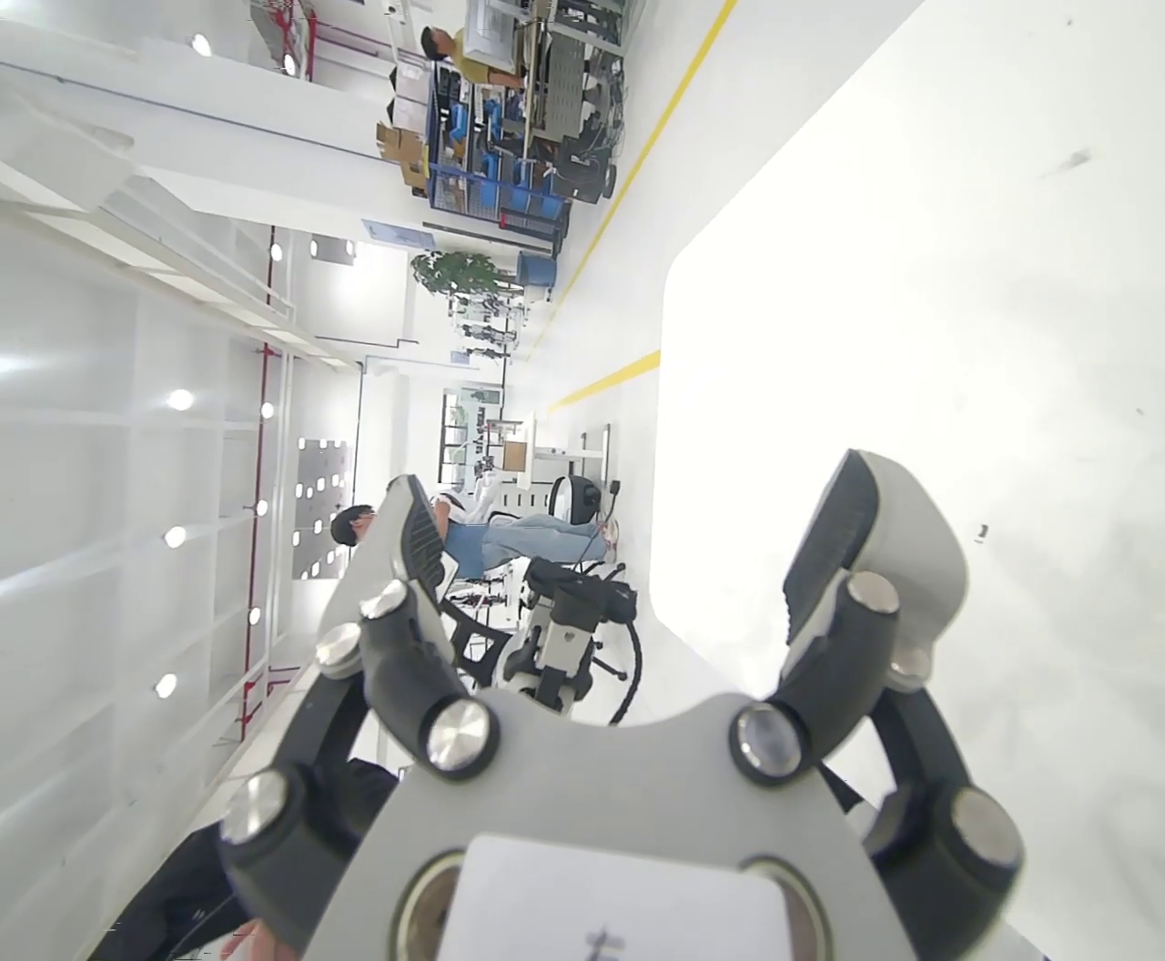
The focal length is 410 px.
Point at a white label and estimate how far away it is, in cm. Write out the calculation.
Pixel: (528, 899)
Opposite edges: (454, 898), (783, 898)
Size in the image = 783 - 454 = 329 px
Physical size ~ 3.5 cm
Distance from the camera = focal length * physical size / size in the image = 410 * 3.5 / 329 = 4.4 cm
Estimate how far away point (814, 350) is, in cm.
37.3
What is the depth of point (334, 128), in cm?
403.9
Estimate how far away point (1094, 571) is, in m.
0.196
